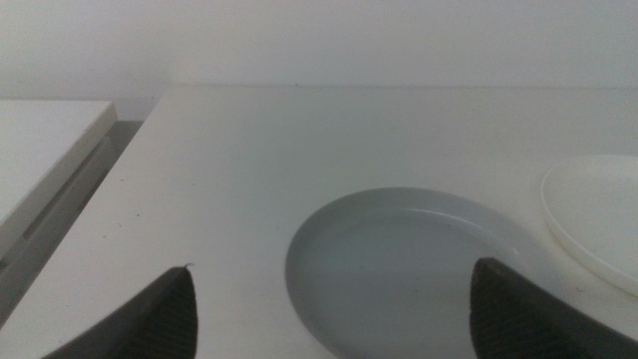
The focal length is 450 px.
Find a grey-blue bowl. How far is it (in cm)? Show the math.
Location: (409, 260)
Opposite edges: (285, 273), (555, 273)
Apparent size = 555 - 285 = 270 px
True size ≈ 18.2 cm
Distance = focal length × true size / apparent size = 450 × 18.2 / 270 = 30.3 cm
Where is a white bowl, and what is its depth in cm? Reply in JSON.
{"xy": [598, 219], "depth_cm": 37.2}
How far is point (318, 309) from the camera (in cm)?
29.3
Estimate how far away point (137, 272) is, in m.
0.32
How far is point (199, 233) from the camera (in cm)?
35.6
